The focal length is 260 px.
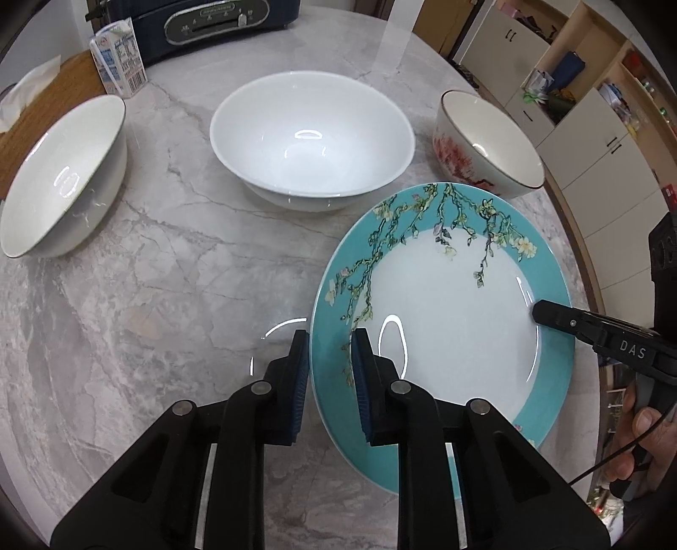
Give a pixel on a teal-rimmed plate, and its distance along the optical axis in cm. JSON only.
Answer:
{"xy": [457, 321], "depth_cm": 16.4}

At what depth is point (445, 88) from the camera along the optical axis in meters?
0.286

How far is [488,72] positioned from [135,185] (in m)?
2.961

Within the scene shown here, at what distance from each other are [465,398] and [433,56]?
534 millimetres

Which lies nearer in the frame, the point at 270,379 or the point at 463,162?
the point at 270,379

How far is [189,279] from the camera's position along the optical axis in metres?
0.148

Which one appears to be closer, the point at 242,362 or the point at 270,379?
the point at 270,379

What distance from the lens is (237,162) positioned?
5.24 inches

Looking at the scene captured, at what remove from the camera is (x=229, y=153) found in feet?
0.413

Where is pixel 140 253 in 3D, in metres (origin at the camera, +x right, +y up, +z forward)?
(-0.133, 0.013, 0.147)

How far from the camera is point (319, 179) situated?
17.8 centimetres

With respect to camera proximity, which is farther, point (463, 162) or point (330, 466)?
point (463, 162)

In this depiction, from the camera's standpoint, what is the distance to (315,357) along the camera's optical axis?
108 millimetres

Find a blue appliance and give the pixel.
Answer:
(203, 21)

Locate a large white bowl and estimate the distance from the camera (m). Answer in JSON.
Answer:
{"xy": [311, 135], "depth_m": 0.177}

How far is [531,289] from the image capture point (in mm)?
174

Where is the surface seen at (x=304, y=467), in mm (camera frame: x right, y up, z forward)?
(-15, -115, 122)

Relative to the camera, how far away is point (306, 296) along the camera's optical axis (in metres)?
0.157

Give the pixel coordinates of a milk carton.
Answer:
(118,59)

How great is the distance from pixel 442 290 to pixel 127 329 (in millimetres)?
214

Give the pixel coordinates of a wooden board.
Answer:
(42, 101)

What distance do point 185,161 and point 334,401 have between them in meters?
0.203
